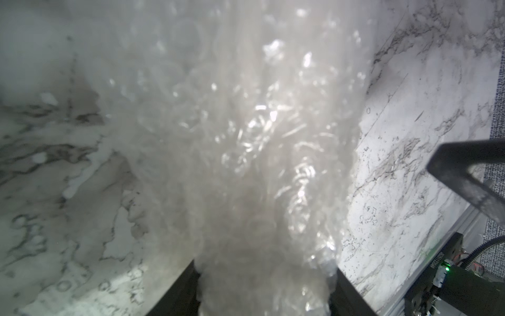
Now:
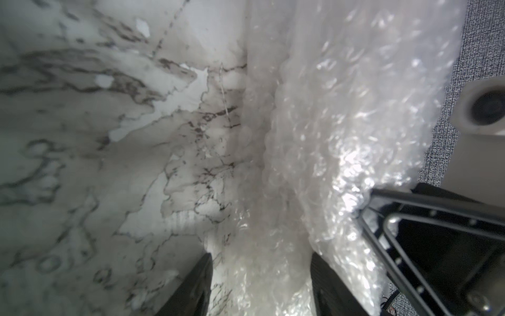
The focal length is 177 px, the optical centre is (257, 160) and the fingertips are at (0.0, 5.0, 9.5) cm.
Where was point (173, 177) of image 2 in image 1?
[133, 208]
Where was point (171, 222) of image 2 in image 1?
[145, 240]
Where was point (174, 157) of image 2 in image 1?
[127, 192]
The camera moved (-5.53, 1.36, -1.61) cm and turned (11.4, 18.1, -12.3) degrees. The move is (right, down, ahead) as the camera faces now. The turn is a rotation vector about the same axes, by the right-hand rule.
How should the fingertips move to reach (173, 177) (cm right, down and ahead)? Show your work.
Same point in image 1: (133, 208)
Lens distortion: small
Without the rotation = (133, 208) rotated by (-11.4, -18.1, 12.3) degrees = (-14, 226)
Parallax in x = -14 - 173 = -187 px
Pixels from centre = -14 - 257 = -271 px
Depth = (focal length × move right - pixels from centre × move ahead) / parallax = (177 × (-5.53) - (-271) × (-1.61)) / (-187) = (-978.81 - 436.31) / (-187) = -1415.12 / (-187) = 7.6 cm
Right of the camera = (x - centre x) × depth / focal length = (173 - 257) × 7.6 / 177 = -3.6 cm
Down from the camera = (y - centre y) × depth / focal length = (177 - 160) × 7.6 / 177 = 0.7 cm
Offset = (right, down, depth) - fingertips = (-3.6, 0.7, 7.6) - (0.0, 5.0, 9.5) = (-3.6, -4.3, -1.9) cm
If I closed now, would that point be between the fingertips? no
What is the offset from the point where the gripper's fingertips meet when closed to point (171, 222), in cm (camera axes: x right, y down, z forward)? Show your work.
Same point in image 1: (145, 240)
Lens distortion: small
Without the rotation = (145, 240) rotated by (-11.4, -18.1, 12.3) degrees = (-14, 280)
Parallax in x = -14 - 171 = -185 px
Pixels from centre = -14 - 257 = -271 px
Depth = (focal length × move right - pixels from centre × move ahead) / parallax = (177 × (-5.53) - (-271) × (-1.61)) / (-185) = (-978.81 - 436.31) / (-185) = -1415.12 / (-185) = 7.6 cm
Right of the camera ≈ -3.7 cm
Down from the camera ≈ 2.5 cm
Offset = (right, down, depth) - fingertips = (-3.7, 2.5, 7.6) - (0.0, 5.0, 9.5) = (-3.7, -2.5, -1.9) cm
If I closed now, would that point be between the fingertips? no
